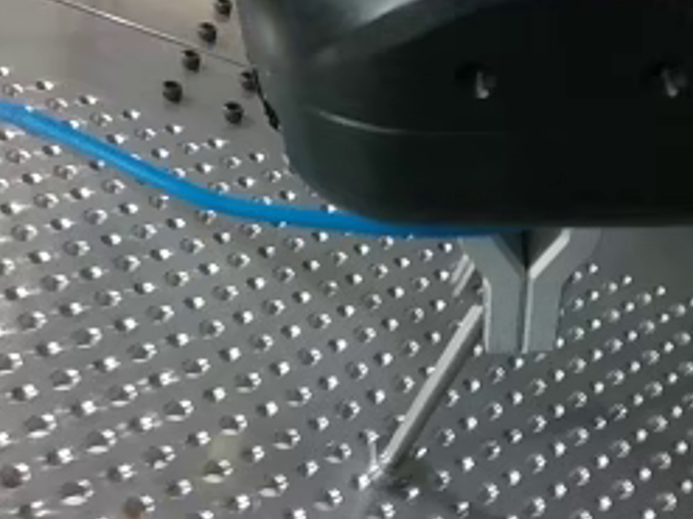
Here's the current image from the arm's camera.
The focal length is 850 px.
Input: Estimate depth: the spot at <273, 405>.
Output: About 32.7 centimeters
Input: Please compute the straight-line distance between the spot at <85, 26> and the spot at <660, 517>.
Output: About 36.3 centimeters
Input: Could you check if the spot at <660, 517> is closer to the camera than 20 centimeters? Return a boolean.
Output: False
